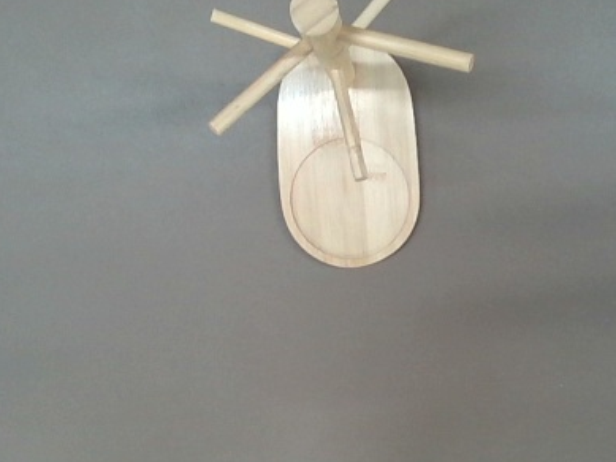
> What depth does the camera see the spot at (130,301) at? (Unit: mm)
In this image, the depth of the spot at (130,301) is roughly 660 mm.
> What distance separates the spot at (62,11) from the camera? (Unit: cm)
The spot at (62,11) has a depth from the camera of 62.7 cm.
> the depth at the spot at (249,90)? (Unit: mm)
From the viewpoint of this photo, the spot at (249,90) is 368 mm away.
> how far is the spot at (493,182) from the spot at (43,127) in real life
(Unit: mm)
Measured in 3D, the distance from the spot at (43,127) to the spot at (493,182) is 453 mm.
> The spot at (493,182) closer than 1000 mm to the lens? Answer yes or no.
yes
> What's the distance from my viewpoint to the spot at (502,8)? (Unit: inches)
The spot at (502,8) appears at a camera distance of 23.0 in.
